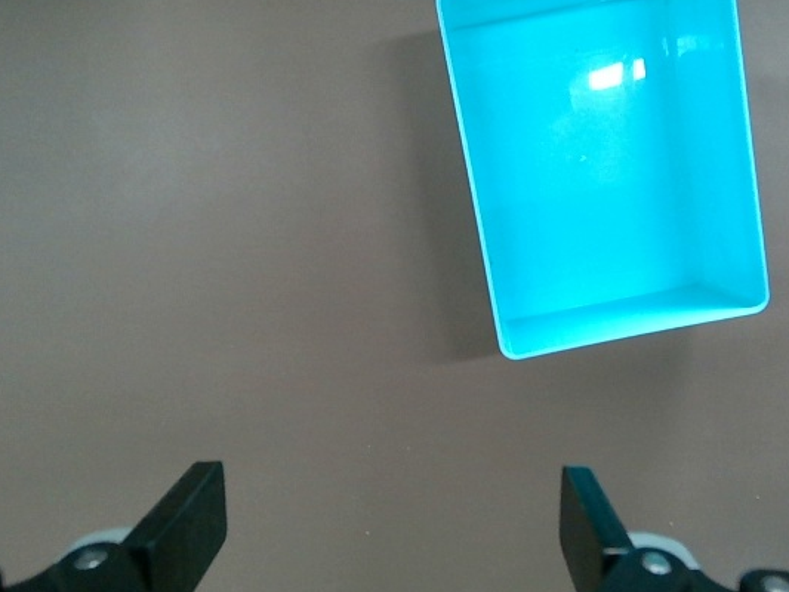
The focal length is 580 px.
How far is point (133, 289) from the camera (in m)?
0.596
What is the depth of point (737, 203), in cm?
50.6
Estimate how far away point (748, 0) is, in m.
0.558
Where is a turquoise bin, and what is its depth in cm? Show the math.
Location: (598, 74)
Opposite edges: (468, 171), (748, 119)
Size in the image = sqrt((748 - 468)^2 + (171 - 119)^2) = 285 px
Actual size: about 25.2 cm
Distance from the camera = focal length * actual size / size in the image = 580 * 25.2 / 285 = 51.3 cm
